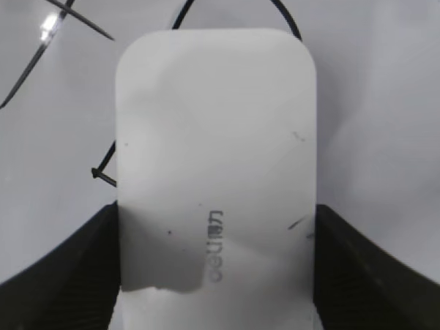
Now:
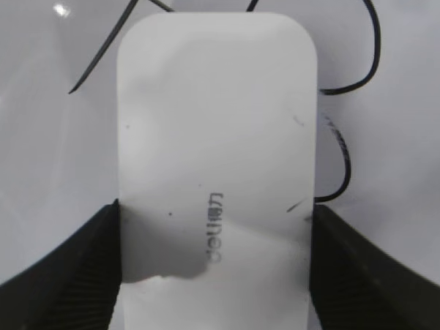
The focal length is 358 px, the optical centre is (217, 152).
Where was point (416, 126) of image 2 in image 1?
[356, 147]
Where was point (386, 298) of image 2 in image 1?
on the gripper
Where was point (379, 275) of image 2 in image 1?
on the gripper
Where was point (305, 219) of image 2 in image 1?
moved
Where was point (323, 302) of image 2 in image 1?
on the gripper
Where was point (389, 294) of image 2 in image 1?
on the gripper
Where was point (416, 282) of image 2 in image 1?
on the gripper
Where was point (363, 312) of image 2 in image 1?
on the gripper
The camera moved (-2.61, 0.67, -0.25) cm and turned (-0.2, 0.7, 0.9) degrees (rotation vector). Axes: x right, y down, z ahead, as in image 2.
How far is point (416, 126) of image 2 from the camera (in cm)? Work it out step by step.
Same point in image 1: (356, 147)
Lens distortion: small
Corrected for the turn = (356, 147) rotated by (0.2, -0.7, -0.9) degrees = (351, 144)
Parallax in x = 351 - 416 = -65 px
Pixels from centre = 351 - 217 = 134 px
Depth = (focal length * move right - pixels from centre * move ahead) / parallax = (358 * (-2.61) - 134 * (-0.25)) / (-65) = (-934.38 - (-33.5)) / (-65) = -900.88 / (-65) = 13.9 cm
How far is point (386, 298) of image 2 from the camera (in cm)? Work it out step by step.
Same point in image 1: it moves with the camera, so can't triangulate
Estimated depth: about 6.9 cm
